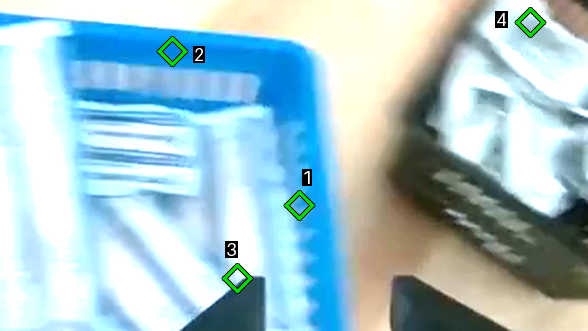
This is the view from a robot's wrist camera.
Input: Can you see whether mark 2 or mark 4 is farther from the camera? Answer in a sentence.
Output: The more distant is mark 4.
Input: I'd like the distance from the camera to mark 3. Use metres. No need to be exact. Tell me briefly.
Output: Depth: 0.16 m.
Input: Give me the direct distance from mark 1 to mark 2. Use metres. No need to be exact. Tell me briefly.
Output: About 0.06 m apart.
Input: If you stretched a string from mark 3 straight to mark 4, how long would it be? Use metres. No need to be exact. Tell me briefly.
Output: ~0.20 m
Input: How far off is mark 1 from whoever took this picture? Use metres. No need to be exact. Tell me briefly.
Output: Depth: 0.16 m.
